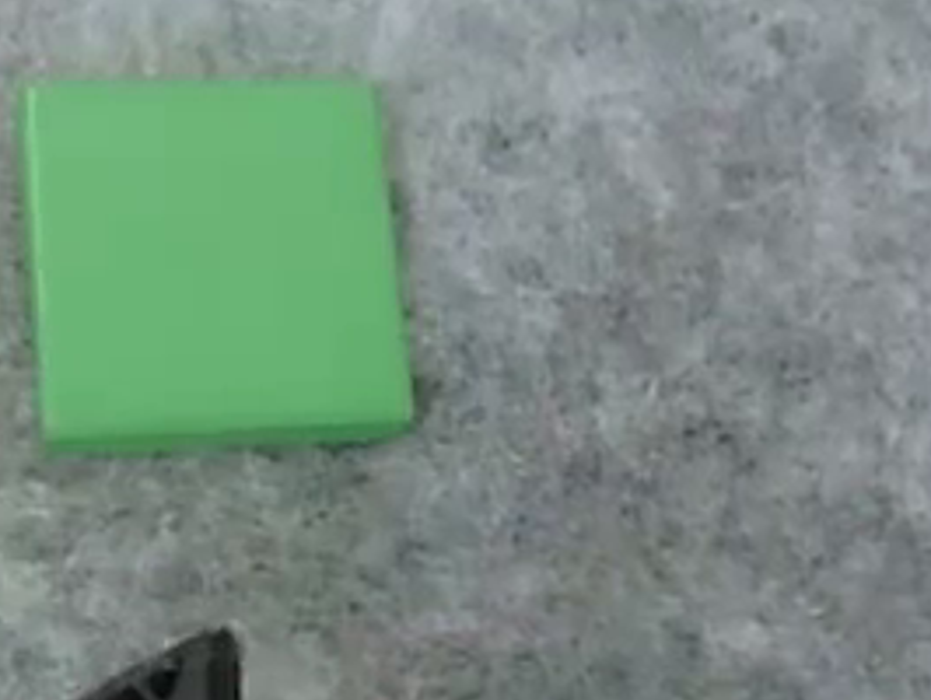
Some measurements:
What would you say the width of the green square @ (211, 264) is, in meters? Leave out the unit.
0.04
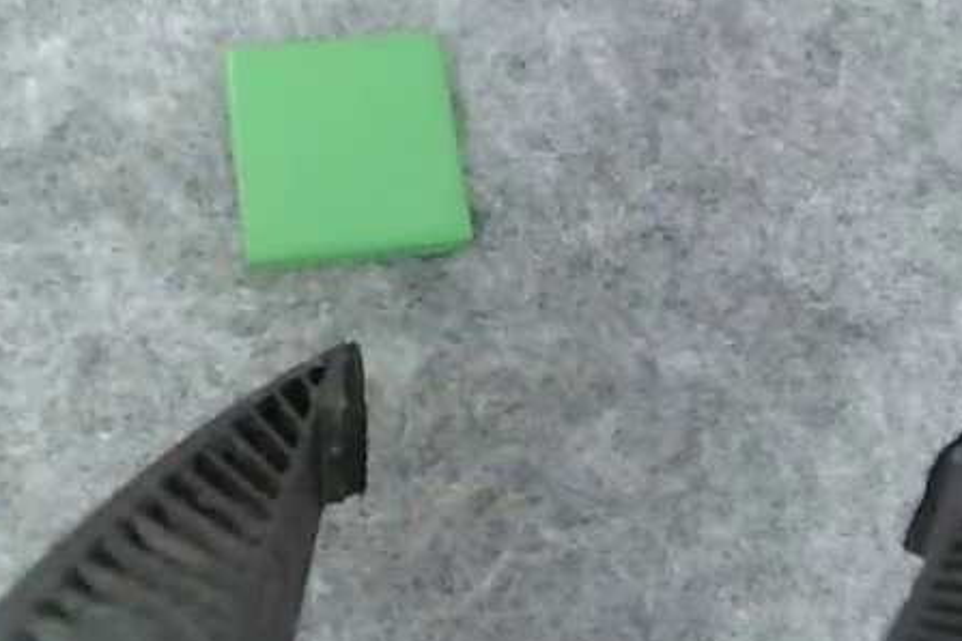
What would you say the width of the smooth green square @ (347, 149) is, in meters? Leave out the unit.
0.04
